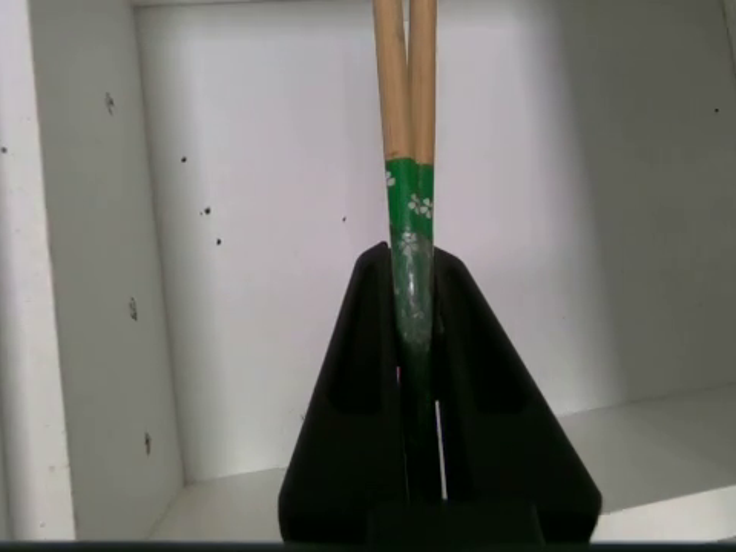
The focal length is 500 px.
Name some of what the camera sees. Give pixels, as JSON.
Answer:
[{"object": "chopsticks", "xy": [405, 92]}]

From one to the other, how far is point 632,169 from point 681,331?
10.9 centimetres

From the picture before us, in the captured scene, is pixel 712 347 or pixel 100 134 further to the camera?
pixel 712 347

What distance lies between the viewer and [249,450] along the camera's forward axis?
28.8 centimetres

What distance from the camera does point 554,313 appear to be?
12.24 inches

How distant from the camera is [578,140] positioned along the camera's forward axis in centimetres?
31.9

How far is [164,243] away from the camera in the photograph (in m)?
0.29

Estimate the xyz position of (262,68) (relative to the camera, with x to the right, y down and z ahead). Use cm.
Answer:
(-6.5, -12.7, 30.5)

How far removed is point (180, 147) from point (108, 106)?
0.07 metres

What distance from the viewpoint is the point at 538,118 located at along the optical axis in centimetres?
31.9

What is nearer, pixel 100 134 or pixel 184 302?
pixel 100 134

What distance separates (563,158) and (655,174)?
0.06 m

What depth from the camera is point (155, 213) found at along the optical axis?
292mm

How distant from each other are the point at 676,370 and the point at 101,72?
1.181 ft

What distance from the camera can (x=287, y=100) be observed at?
30.5 centimetres

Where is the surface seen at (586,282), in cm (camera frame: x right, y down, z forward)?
(13.7, 0.5, 31.4)

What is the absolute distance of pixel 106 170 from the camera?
0.706ft
